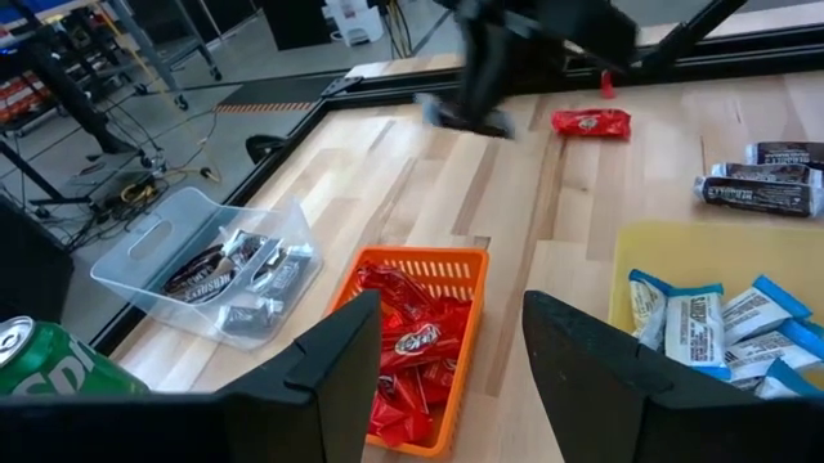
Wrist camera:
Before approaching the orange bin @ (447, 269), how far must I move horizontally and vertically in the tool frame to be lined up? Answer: 1.5 centimetres to the right and 8.5 centimetres down
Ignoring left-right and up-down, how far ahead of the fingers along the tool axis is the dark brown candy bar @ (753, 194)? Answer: approx. 23.6 centimetres
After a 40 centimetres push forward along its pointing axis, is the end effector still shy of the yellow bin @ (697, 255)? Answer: no
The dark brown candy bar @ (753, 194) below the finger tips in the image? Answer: no
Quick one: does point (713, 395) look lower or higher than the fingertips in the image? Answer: lower
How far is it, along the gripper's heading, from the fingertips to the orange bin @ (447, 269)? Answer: approx. 21.0 centimetres
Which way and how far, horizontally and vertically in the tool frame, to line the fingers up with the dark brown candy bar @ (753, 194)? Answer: 26.8 centimetres to the right and 2.9 centimetres down
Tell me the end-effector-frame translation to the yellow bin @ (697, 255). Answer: 18.2 centimetres to the right, 5.4 centimetres down and 16.6 centimetres forward
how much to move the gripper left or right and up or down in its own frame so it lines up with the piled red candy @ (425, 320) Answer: 0.4 centimetres to the left and 10.9 centimetres down
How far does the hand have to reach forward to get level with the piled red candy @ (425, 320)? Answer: approx. 17.2 centimetres
